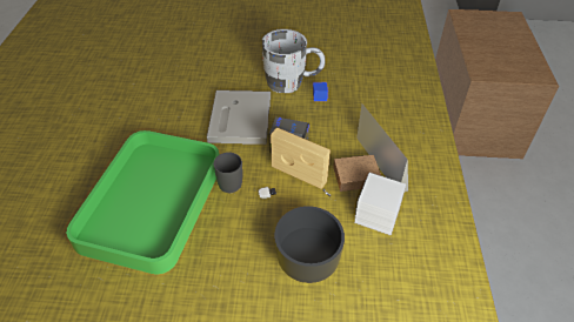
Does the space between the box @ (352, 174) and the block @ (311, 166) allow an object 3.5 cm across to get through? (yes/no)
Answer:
no
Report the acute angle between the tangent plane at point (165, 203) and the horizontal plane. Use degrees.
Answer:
approx. 0°
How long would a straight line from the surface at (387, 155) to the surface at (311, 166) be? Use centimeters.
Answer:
approx. 13.9 cm
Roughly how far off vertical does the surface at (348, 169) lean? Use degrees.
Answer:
approx. 90°
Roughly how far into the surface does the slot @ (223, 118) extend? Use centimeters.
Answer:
approx. 0.6 cm
